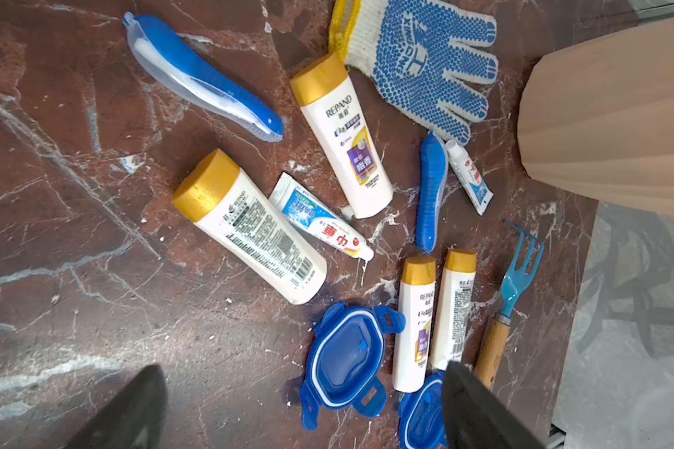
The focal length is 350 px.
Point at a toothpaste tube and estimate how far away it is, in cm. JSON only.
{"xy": [292, 198], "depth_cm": 25.9}
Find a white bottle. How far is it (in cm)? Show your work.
Pixel: (323, 87)
Endpoints: (312, 65), (381, 210)
Apparent size = sqrt((381 - 312)^2 + (210 - 65)^2) = 161 px
Physical size ≈ 11.9 cm
Distance = focal length * physical size / apparent size = 350 * 11.9 / 161 = 25.9 cm
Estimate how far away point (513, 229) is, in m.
0.456
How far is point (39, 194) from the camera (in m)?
0.182
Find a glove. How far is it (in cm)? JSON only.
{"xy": [407, 37], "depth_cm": 29.6}
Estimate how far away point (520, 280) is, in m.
0.441
